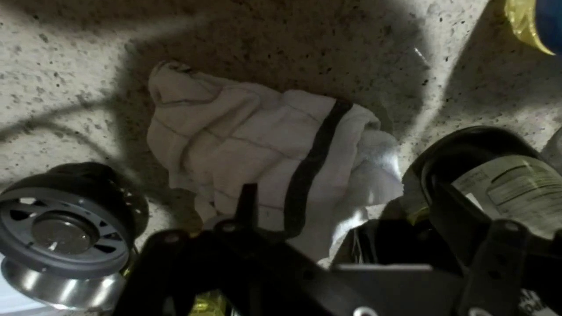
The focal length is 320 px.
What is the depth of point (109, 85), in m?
0.219
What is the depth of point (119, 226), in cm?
22.0
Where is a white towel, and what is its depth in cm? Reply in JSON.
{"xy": [297, 141], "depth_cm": 19.9}
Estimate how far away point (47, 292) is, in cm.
30.1
